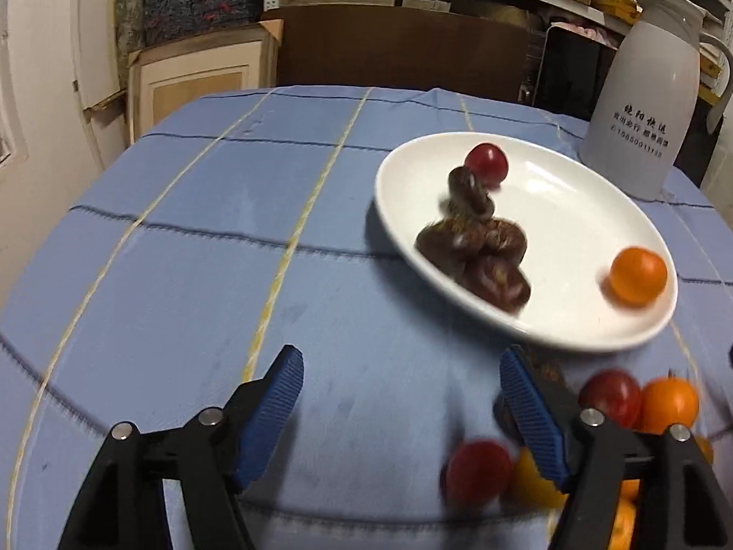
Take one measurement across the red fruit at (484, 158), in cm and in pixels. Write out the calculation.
True size ≈ 3.9 cm
Opposite edges: (473, 147), (504, 179)
Size in the image = √((504 - 473)² + (179 - 147)²) = 45 px
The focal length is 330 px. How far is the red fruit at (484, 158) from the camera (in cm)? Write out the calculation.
Depth = focal length × true size / size in the image = 330 × 3.9 / 45 = 28.6 cm
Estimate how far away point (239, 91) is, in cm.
47.5
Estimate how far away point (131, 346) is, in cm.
15.0
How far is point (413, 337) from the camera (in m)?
0.184
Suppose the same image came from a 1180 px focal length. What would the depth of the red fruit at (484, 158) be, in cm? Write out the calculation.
Depth = focal length × true size / size in the image = 1180 × 3.9 / 45 = 102.3 cm
